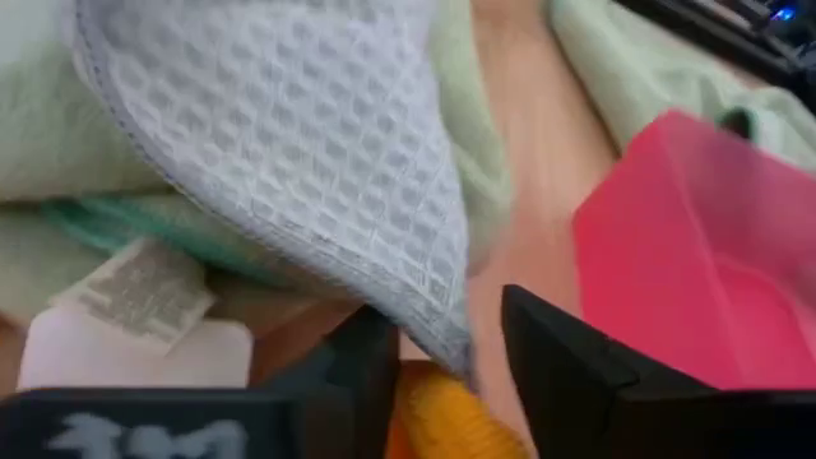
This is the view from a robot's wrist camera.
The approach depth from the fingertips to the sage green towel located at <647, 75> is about 22.4 centimetres.
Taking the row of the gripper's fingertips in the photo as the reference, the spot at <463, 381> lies below it.
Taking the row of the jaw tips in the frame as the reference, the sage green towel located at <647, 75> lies above it.
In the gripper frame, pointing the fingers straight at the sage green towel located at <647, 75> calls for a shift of 16.2 centimetres to the right and 5.7 centimetres up.
